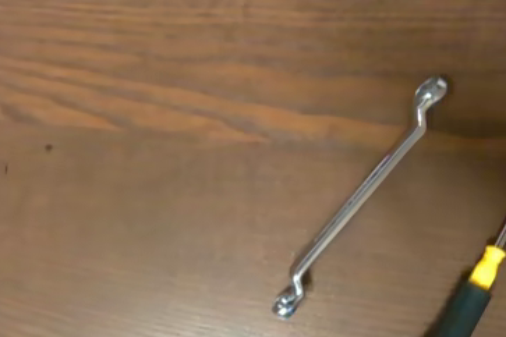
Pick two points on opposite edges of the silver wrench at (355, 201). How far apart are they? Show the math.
Actual span ~ 16.9 cm
Edge pixels: (277, 314), (443, 78)
Span in the image = sqrt((443 - 277)**2 + (314 - 78)**2) = 289 px
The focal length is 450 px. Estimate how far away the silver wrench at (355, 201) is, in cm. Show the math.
Distance = focal length * actual span / span in the image = 450 * 16.9 / 289 = 26.3 cm
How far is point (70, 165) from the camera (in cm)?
31.8
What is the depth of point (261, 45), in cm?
29.1
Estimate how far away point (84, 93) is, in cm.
32.0
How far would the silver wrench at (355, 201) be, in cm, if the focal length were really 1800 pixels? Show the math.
Distance = focal length * actual span / span in the image = 1800 * 16.9 / 289 = 105.3 cm
